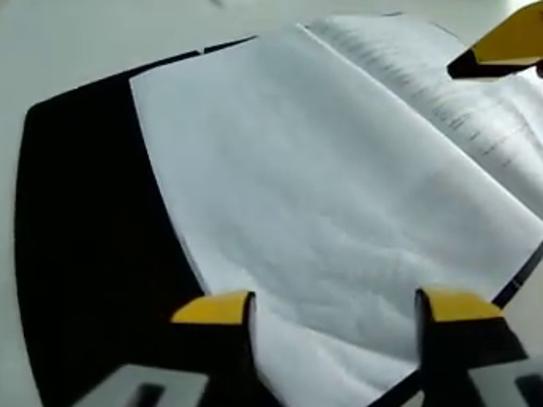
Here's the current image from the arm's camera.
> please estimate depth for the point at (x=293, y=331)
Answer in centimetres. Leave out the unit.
14.5
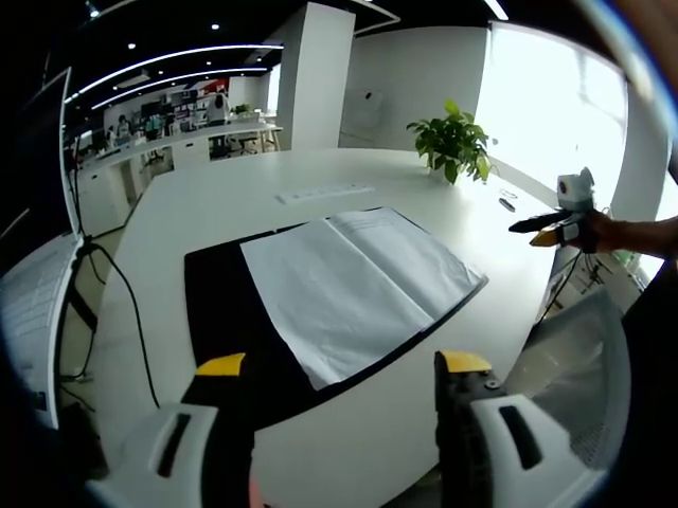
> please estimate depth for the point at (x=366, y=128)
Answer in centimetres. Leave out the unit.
315.2
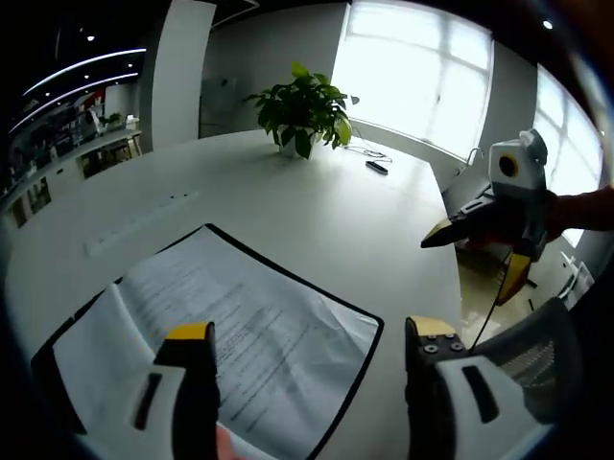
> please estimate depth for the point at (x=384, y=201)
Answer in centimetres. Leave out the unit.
52.8
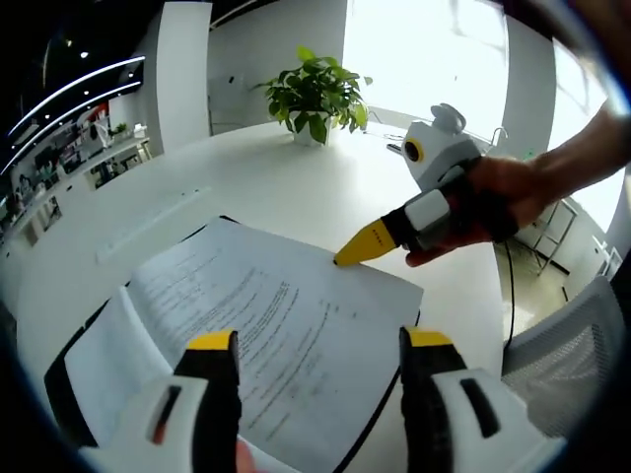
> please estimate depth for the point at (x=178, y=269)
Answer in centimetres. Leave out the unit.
21.1
